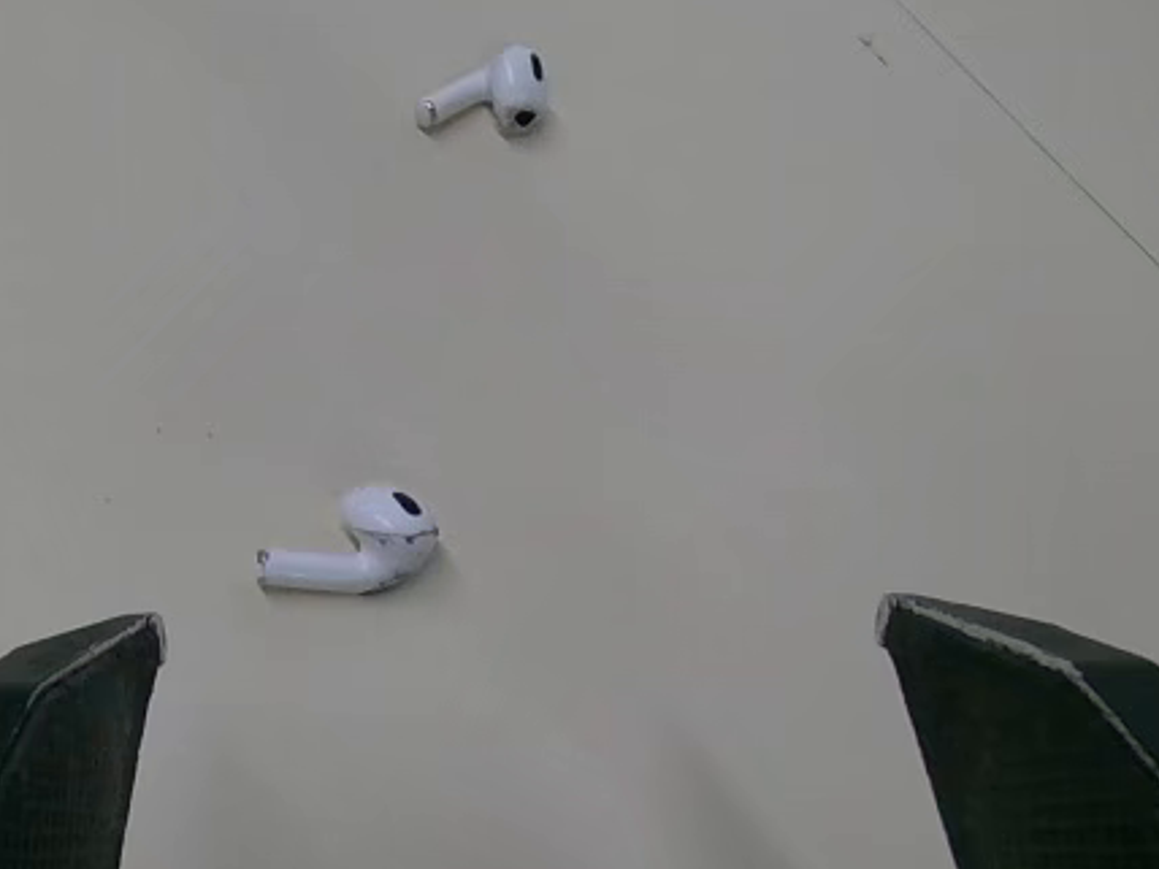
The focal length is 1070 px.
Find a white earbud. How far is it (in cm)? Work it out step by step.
Position in the image: (394, 531)
Edge pixels: (301, 589), (422, 506)
Apparent size = √((422 − 301)² + (589 − 506)²) = 147 px
Physical size ≈ 2.5 cm
Distance from the camera = focal length × physical size ÷ apparent size = 1070 × 2.5 ÷ 147 = 18.2 cm
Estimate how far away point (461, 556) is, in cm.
19.1
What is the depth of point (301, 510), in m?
0.188
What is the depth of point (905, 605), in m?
0.100
